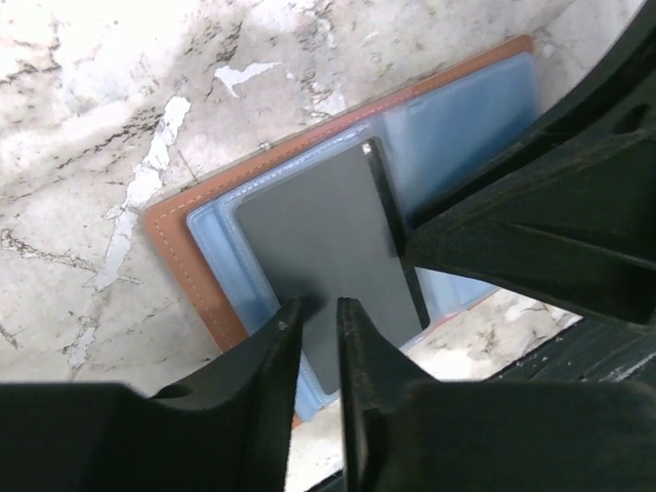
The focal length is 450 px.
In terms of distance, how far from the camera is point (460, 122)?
166mm

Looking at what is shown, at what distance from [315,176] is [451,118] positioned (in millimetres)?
57

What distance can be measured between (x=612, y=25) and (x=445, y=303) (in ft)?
0.474

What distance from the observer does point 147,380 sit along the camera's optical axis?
154mm

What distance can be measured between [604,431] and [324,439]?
0.183 m

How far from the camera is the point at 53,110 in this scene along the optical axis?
120 millimetres

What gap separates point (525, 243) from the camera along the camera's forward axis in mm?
141

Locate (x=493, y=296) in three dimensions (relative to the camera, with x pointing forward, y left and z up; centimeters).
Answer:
(21.5, -8.1, -2.5)

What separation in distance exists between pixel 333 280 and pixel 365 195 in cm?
3.3

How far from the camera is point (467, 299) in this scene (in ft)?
0.637

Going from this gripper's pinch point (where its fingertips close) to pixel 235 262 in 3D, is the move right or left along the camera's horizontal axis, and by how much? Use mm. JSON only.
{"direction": "left", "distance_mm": 28}

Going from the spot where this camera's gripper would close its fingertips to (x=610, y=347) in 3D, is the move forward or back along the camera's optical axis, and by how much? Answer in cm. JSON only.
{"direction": "forward", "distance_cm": 12.5}

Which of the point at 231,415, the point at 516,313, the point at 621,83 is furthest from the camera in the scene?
the point at 516,313

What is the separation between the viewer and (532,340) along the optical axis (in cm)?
23.9

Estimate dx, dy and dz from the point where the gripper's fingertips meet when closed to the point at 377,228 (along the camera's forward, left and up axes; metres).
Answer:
(0.015, -0.021, 0.027)

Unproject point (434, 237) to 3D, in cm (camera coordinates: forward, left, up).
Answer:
(15.0, -3.6, 0.3)

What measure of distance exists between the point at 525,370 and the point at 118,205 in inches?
8.75

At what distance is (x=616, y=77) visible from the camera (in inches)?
5.13

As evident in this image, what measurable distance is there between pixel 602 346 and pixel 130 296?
0.888 feet

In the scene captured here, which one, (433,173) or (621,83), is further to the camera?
(433,173)

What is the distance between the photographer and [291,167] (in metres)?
0.146

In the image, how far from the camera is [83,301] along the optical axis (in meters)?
0.138

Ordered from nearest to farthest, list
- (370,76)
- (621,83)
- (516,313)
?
(621,83) < (370,76) < (516,313)

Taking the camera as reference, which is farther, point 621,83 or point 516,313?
point 516,313

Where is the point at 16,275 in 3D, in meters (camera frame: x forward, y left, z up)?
(0.128, 0.089, -0.008)

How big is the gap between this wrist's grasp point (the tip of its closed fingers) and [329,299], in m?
0.015

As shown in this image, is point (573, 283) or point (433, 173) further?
point (433, 173)
